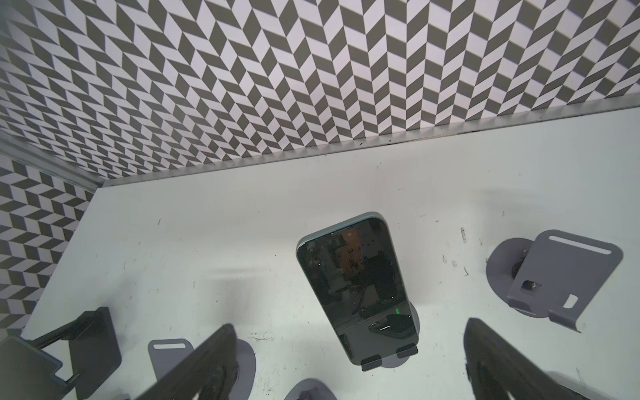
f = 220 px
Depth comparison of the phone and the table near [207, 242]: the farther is the table.
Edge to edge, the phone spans 2.6 inches.
